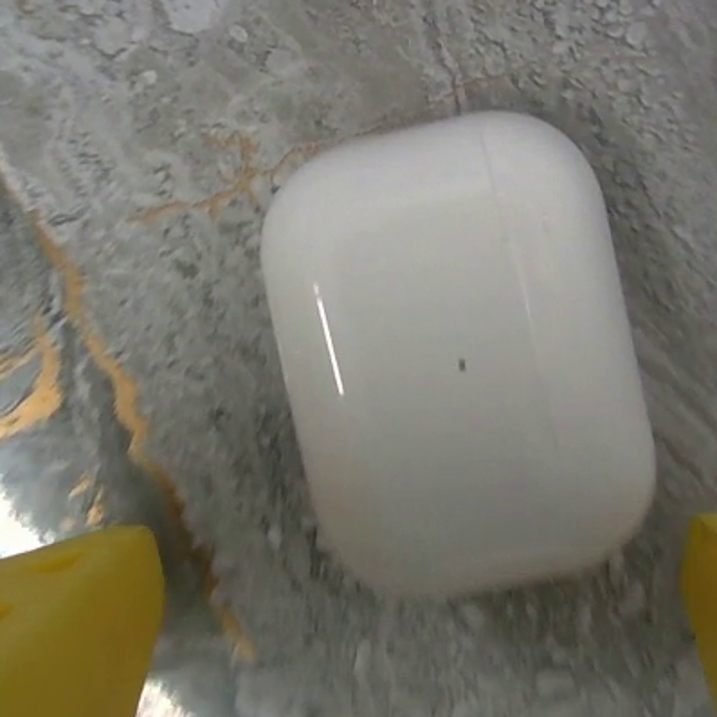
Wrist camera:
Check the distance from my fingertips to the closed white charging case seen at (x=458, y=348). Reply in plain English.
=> Distance from the claw tips to the closed white charging case seen at (x=458, y=348) is estimated at 30 mm.
